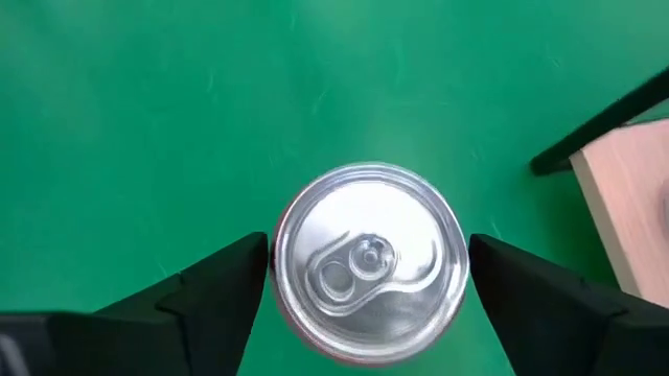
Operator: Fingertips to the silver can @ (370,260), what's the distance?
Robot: approx. 1.2 centimeters
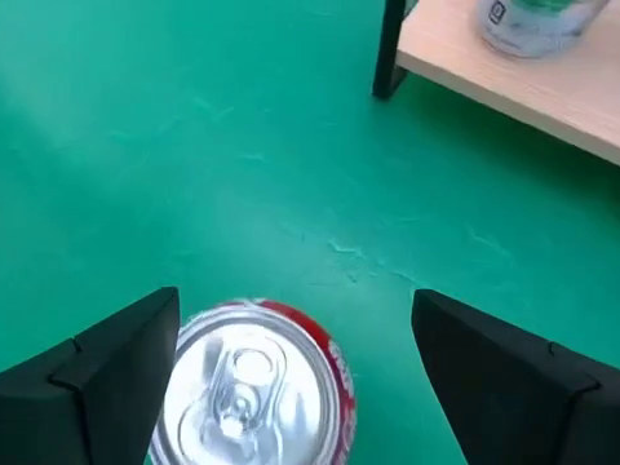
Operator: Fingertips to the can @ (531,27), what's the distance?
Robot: approx. 20.6 centimeters
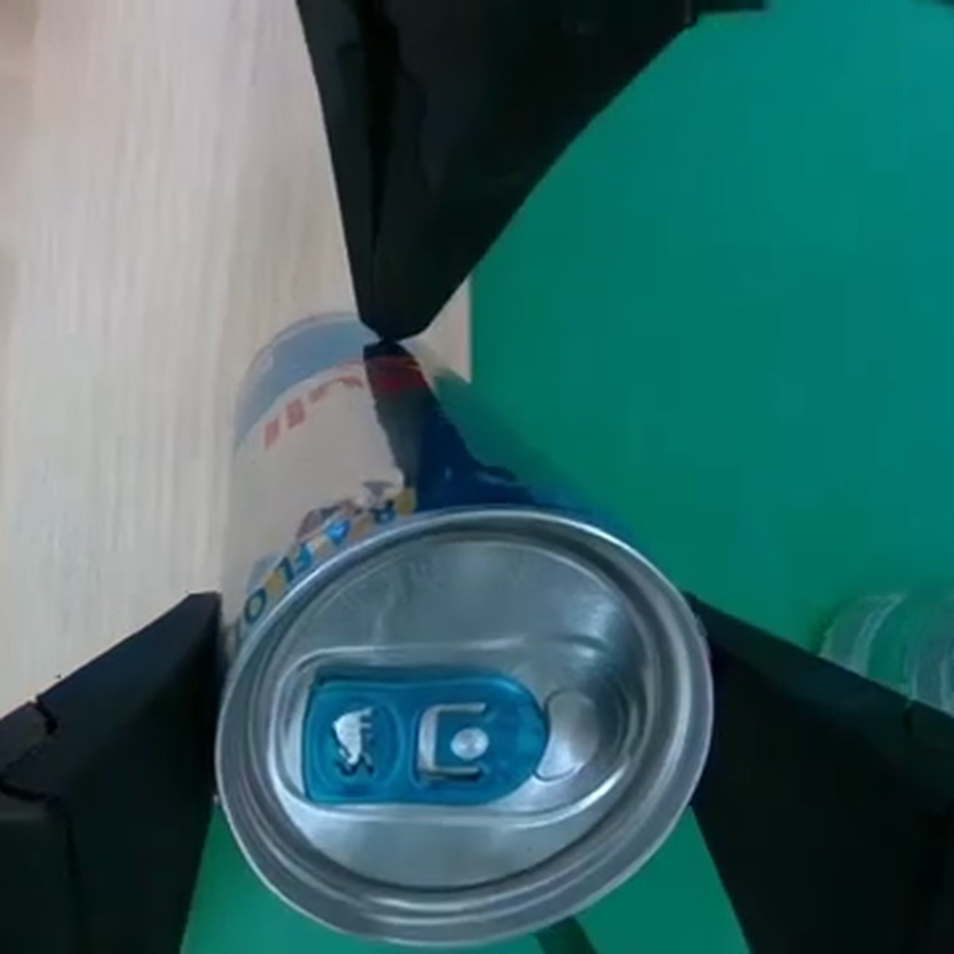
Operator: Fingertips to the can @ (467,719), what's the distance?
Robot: approx. 2.8 centimeters
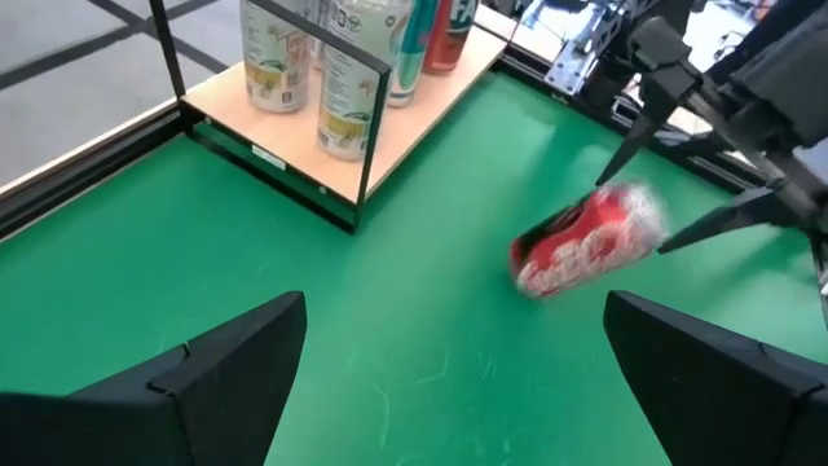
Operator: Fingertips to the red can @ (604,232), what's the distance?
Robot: approx. 23.9 centimeters
